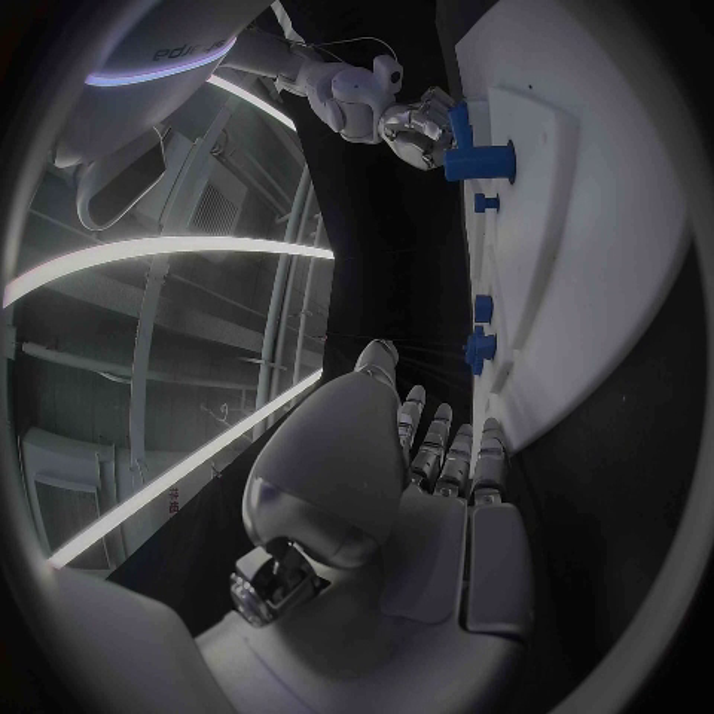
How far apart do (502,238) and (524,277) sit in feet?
0.176

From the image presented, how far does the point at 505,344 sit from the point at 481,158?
0.308 feet

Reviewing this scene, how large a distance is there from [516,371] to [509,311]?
0.099 feet

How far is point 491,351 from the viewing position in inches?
5.49

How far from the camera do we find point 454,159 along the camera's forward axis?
7.8cm

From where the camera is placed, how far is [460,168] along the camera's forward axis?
79 millimetres

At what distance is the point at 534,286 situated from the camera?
0.067 m

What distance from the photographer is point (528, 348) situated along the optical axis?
8.5 cm

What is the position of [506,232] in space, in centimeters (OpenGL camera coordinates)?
(9.3, 6.4, -9.7)

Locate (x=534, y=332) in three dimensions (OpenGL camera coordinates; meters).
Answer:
(0.088, 0.011, -0.077)

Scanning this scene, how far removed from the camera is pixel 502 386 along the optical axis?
5.24 inches

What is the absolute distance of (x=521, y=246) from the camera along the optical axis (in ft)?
0.240

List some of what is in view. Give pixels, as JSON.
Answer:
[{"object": "task board", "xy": [595, 296]}]

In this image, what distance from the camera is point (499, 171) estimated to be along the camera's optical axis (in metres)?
0.071
